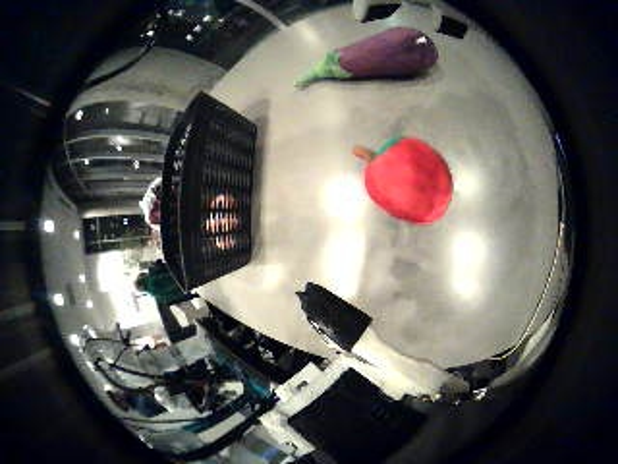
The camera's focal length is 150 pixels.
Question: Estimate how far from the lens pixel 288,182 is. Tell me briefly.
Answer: Approximately 22.7 cm.

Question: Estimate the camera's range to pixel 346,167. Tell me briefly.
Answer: 17.8 cm, roughly.

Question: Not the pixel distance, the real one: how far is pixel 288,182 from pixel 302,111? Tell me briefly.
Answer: Looks like 13.0 cm.

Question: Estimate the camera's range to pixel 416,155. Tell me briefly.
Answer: It's roughly 8.6 cm from the lens.

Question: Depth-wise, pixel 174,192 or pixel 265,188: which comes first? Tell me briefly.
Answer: Going with pixel 265,188.

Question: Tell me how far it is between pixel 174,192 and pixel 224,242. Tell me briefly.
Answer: Close to 35.6 cm.

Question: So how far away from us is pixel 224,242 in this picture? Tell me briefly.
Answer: Pixel 224,242 sits about 23.2 cm away.

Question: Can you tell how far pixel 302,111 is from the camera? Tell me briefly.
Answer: It's about 20.5 cm away.

